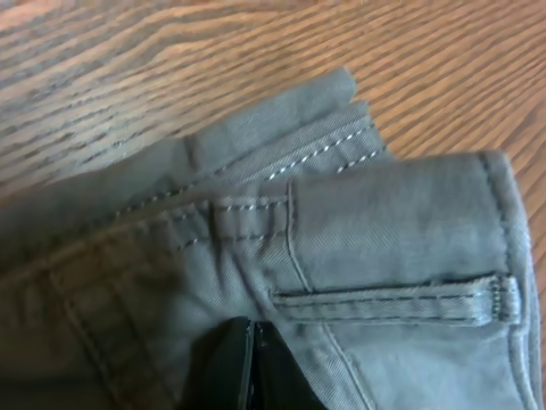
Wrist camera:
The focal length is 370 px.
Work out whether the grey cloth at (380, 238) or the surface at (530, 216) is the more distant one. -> The surface at (530, 216)
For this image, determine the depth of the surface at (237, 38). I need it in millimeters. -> 110mm
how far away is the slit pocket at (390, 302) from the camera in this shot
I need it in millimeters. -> 111mm
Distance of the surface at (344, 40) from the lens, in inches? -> 5.1in
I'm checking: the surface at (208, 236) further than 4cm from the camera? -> Yes
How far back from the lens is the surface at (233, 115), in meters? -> 0.108m
